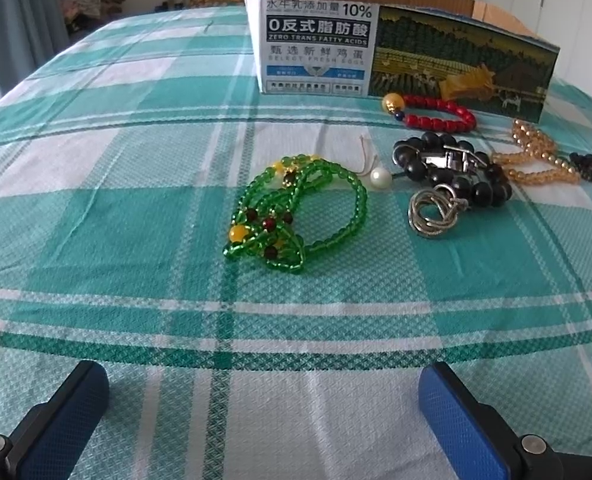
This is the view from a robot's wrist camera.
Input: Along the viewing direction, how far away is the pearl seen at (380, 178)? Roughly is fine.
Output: 19 cm.
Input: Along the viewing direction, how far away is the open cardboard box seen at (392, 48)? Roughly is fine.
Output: 25 cm.
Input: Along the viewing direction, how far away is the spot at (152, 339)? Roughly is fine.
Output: 12 cm.
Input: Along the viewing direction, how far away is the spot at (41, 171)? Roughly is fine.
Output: 19 cm.
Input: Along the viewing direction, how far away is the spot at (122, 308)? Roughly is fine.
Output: 13 cm.
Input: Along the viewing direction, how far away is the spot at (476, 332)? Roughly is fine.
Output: 13 cm.
